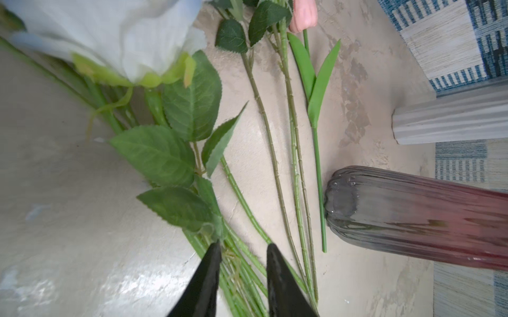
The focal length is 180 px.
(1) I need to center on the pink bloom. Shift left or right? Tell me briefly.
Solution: Hmm, right.
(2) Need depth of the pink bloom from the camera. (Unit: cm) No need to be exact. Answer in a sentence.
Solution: It's about 21 centimeters away.
